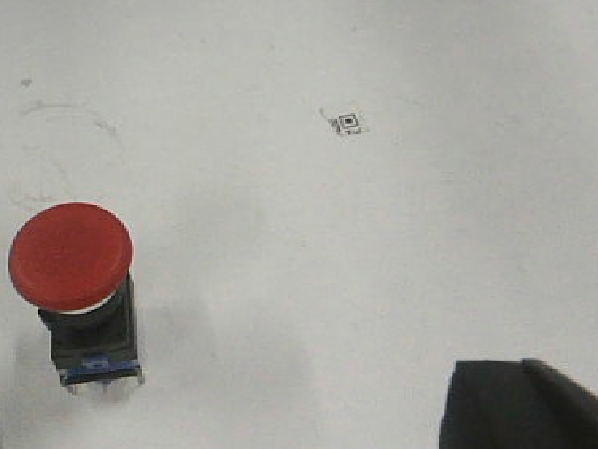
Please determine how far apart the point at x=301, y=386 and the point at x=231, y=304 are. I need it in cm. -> The vector from the point at x=301, y=386 to the point at x=231, y=304 has a length of 4.4 centimetres.
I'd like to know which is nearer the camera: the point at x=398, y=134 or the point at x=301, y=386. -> Comparing the point at x=398, y=134 and the point at x=301, y=386, the smaller distance from the camera belongs to the point at x=301, y=386.
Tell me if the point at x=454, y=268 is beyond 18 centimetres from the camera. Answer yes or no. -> yes
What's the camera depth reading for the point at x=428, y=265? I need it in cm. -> The point at x=428, y=265 sits 33.5 centimetres from the camera.
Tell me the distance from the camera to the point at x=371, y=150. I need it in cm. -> The range from the camera to the point at x=371, y=150 is 36.5 centimetres.
